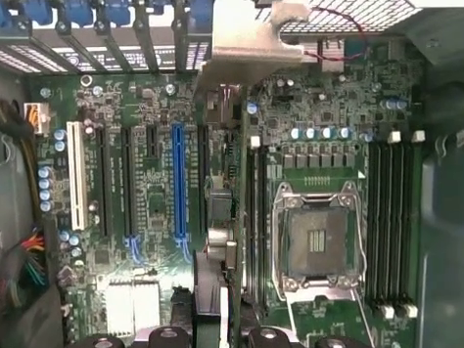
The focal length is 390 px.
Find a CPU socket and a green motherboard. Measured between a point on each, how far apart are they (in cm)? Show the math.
CPU socket: at (316, 238), depth ~ 32.7 cm
Green motherboard: at (131, 154), depth ~ 31.0 cm
Difference across the image ~ 16.9 cm
Depth difference = 32.7 - 31.0 = 1.7 cm
Straight-line distance = sqrt(difference across the image**2 + depth difference**2) = sqrt(16.9**2 + 1.7**2) = 17.0 cm
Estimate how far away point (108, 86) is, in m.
0.31
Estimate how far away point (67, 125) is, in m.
0.31
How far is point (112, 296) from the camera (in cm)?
32.1
